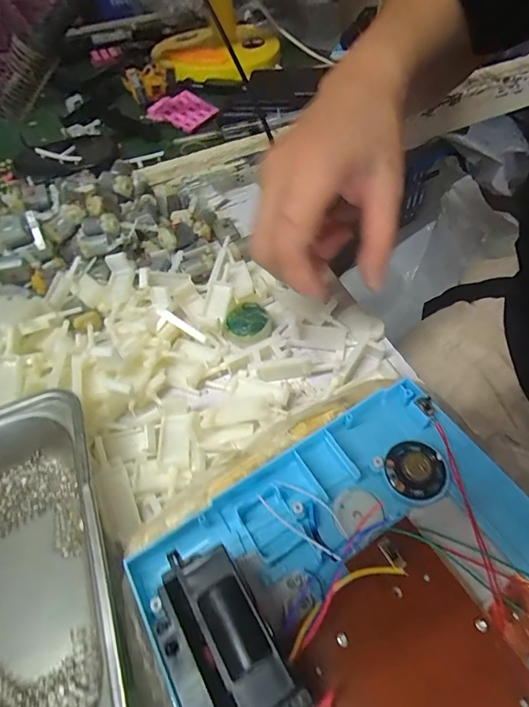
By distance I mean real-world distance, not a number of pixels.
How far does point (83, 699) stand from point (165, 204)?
33.9 centimetres

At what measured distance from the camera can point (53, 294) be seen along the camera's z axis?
312mm

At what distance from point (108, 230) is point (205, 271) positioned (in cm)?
8.5

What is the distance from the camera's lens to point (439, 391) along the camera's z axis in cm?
32.7

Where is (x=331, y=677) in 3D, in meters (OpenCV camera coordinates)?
(0.025, 0.120, 0.152)

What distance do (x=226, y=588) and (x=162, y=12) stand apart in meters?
0.975

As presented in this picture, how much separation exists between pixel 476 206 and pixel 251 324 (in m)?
0.513

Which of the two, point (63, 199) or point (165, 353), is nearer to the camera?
point (165, 353)

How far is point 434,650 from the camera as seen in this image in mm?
154

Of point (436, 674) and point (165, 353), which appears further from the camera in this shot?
point (165, 353)

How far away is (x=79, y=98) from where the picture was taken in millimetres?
537

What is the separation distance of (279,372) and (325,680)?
0.160 m

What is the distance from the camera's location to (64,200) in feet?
1.078

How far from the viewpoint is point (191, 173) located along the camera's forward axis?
41.4cm

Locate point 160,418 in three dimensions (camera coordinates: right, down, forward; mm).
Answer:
(-64, 40, 253)

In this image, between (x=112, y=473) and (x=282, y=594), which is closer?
(x=282, y=594)

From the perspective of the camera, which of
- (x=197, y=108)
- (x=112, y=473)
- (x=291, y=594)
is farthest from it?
(x=197, y=108)

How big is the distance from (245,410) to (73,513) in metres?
0.108

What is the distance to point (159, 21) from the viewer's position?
29.56 inches

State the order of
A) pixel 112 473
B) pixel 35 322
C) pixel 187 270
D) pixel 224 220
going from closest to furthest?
pixel 112 473 < pixel 35 322 < pixel 187 270 < pixel 224 220

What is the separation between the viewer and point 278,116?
1.524 feet

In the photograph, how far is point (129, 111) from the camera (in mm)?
535

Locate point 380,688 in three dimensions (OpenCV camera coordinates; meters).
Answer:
(0.043, 0.123, 0.150)
